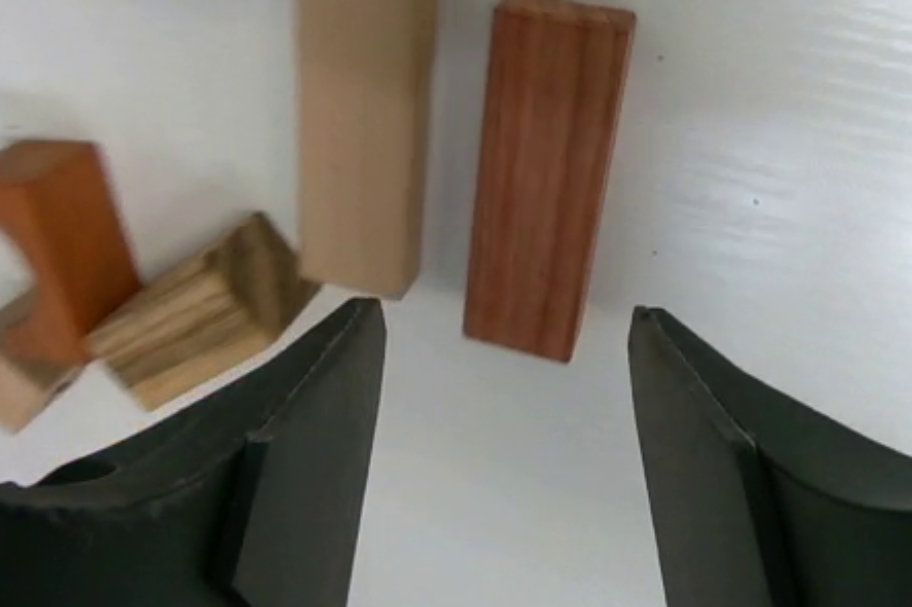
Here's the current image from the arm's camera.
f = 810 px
Question: To set a cup at the far right of the pair in the image, next to which object should it go, the light tan wooden block near column 365, row 19 or the tan cube near column 9, row 387?
Answer: the light tan wooden block

Question: To switch this shot from landscape to portrait, suppose you rotate it a quarter turn to the right, clockwise. Would the tan cube near column 9, row 387 then sit above or below the light tan wooden block near column 365, row 19?
Answer: above

